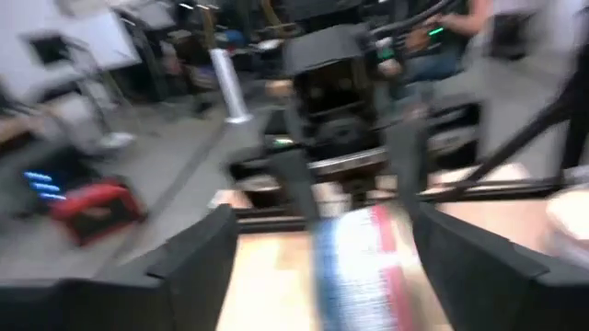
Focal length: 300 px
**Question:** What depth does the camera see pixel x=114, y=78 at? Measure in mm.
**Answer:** 4401 mm

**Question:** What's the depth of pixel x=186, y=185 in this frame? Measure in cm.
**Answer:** 283.0 cm

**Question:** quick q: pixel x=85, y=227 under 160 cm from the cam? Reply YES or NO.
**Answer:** NO

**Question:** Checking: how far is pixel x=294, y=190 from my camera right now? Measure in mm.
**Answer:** 206 mm

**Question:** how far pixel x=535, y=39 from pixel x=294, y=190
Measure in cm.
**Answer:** 459.0 cm

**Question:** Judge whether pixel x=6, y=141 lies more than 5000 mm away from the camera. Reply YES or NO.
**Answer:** NO

